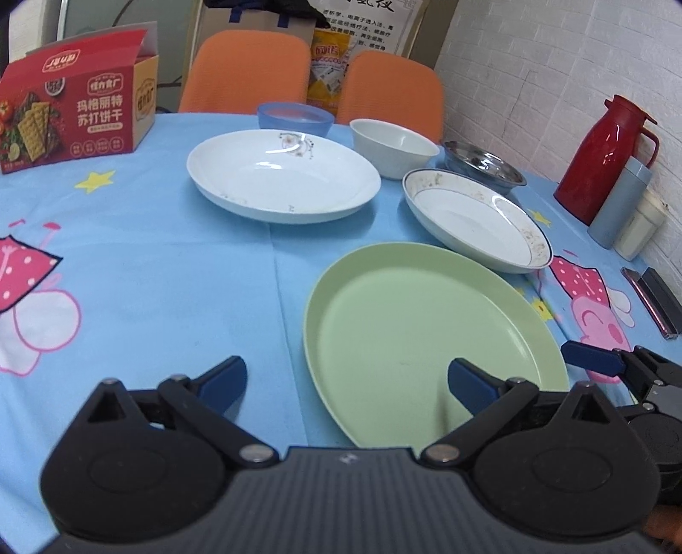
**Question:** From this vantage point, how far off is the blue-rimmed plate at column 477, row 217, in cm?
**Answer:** 34.5 centimetres.

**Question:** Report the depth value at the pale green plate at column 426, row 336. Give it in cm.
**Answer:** 19.6 centimetres.

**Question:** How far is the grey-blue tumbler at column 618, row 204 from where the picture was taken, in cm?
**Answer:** 41.1 centimetres.

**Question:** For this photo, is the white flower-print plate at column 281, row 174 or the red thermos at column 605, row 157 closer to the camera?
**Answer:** The white flower-print plate.

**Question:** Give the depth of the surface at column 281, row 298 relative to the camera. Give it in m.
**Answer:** 0.191 metres.

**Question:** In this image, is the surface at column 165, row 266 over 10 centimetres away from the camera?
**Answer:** Yes.

